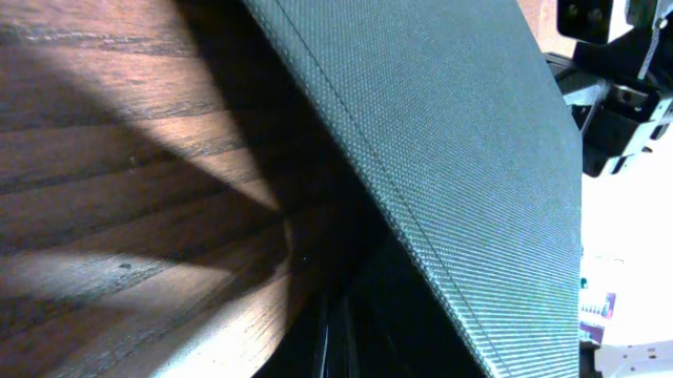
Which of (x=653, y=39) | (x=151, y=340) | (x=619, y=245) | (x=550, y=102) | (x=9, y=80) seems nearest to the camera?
(x=9, y=80)

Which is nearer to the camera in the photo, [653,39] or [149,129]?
[149,129]

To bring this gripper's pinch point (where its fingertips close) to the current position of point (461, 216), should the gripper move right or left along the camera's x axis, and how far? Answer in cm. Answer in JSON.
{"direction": "right", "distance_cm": 2.8}

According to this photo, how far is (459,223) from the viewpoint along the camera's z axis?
0.073 meters

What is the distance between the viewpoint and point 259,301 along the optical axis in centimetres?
10.6

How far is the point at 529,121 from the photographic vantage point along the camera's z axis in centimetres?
13.5

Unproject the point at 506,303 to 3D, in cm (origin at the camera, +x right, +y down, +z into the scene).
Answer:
(3.7, 2.6, 7.6)

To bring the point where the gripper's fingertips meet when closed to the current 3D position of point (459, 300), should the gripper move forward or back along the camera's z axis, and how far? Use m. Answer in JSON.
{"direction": "back", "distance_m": 0.031}

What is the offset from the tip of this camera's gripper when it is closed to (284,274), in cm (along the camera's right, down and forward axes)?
(-1.7, -0.5, 1.9)

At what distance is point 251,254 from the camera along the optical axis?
0.101 metres

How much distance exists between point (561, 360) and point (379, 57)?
0.281 ft

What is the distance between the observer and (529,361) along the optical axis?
0.074 meters

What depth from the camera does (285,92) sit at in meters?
0.106

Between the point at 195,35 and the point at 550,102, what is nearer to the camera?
the point at 195,35

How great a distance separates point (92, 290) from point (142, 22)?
5.5 centimetres

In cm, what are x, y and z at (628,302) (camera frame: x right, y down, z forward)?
(167.1, 65.6, 195.2)

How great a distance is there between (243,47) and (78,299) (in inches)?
2.73

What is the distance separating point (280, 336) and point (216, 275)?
0.039 m

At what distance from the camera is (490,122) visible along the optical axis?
0.104 m

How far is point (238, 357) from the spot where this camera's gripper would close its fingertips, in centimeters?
3.3

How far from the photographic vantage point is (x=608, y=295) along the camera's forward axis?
6.481 feet

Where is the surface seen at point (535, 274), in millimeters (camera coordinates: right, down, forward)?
(53, 23, 91)

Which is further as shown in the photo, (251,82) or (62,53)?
(251,82)

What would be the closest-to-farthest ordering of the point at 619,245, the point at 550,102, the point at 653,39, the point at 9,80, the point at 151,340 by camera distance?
the point at 9,80, the point at 151,340, the point at 550,102, the point at 653,39, the point at 619,245

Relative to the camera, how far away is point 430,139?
2.99 inches

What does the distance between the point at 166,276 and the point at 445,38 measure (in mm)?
100

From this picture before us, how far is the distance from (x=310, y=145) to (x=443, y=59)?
5.0 cm
